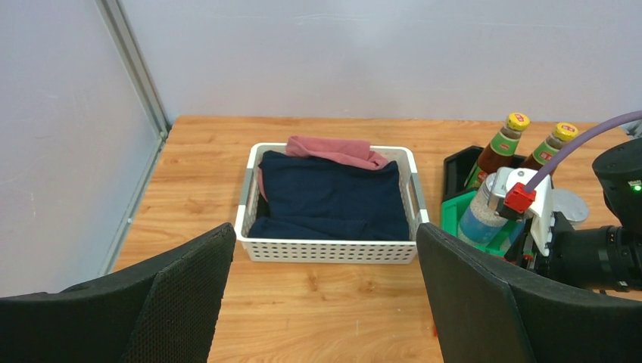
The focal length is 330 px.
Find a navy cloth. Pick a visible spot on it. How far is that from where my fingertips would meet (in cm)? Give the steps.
Where the fingertips would meet: pixel (325, 225), depth ≈ 14.9 cm
Navy cloth: pixel (333, 200), depth ≈ 55.9 cm
Ahead = object depth − fingertip depth = 55.9 − 14.9 = 41.0 cm
Right of the fingertips ≈ 1.2 cm
Down from the fingertips ≈ 0.9 cm
Distance = √(ahead² + right² + down²) = √(41.0² + 1.2² + 0.9²) = 41.0 cm
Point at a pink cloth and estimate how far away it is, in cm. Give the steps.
Pixel: (346, 151)
Opposite edges: (288, 141), (385, 158)
Size in the image = √((385 − 288)² + (158 − 141)²) = 98 px
Physical size ≈ 18.1 cm
Distance = focal length × physical size ÷ size in the image = 330 × 18.1 ÷ 98 = 60.9 cm
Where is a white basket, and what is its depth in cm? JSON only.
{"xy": [268, 249], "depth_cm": 50.1}
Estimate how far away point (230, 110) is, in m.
0.774
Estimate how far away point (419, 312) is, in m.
0.497
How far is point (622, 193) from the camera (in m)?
0.258
